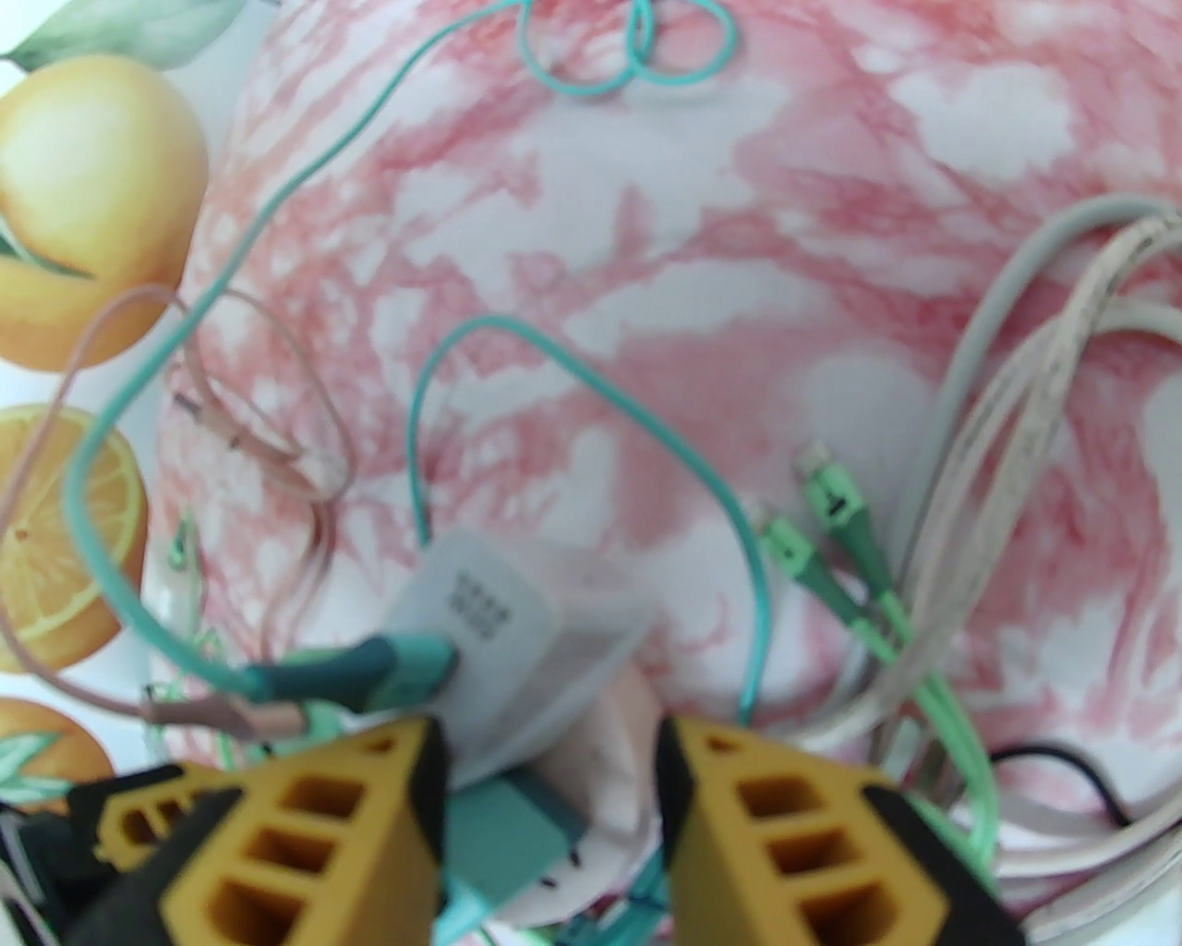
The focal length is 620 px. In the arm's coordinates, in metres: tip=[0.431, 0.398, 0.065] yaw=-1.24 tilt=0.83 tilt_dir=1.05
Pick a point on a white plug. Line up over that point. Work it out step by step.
White plug: pixel (543, 622)
Spot straight below the gripper: (722, 664)
Error right in the image: about 0.002 m
Error up in the image: about 0.024 m
Image right, in the arm's axes = (cos(yaw), sin(yaw)) = (cos(-1.24), sin(-1.24)) = (0.325, -0.946)
Image up, in the arm's axes = (-sin(yaw), cos(yaw)) = (0.946, 0.325)
Move = error right * image right + error up * image up = 0.002 * (0.325, -0.946) + 0.024 * (0.946, 0.325) = (0.023, 0.006) m
Goal = tip + move = (0.431, 0.398) + (0.023, 0.006) = (0.454, 0.404) m
Length of the move = sqrt(0.023^2 + 0.006^2) = 0.024 m
Already lined up (within 0.02 m)? 0.024 >= 0.02, so no
